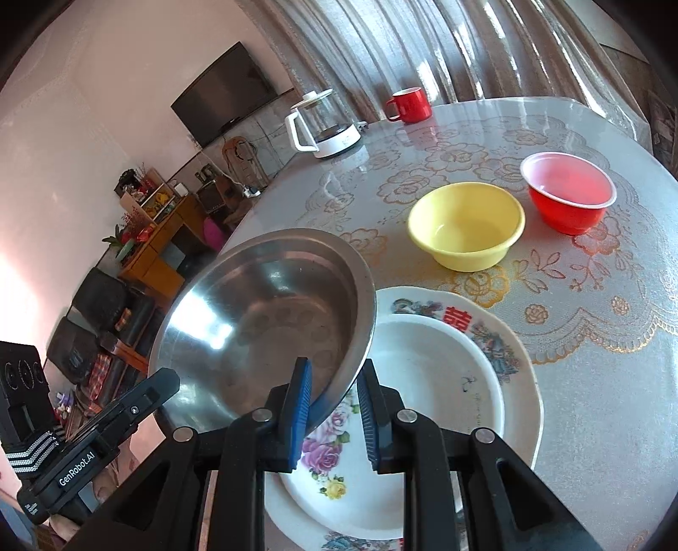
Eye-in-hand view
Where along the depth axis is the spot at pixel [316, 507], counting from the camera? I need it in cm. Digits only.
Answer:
12.2
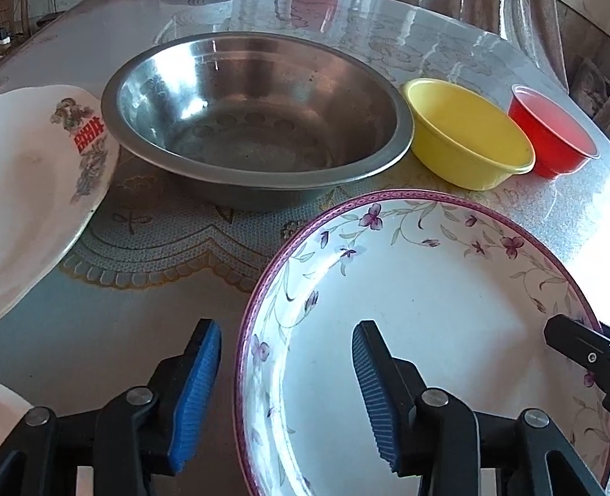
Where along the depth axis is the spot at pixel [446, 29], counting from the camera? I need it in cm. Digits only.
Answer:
57.1
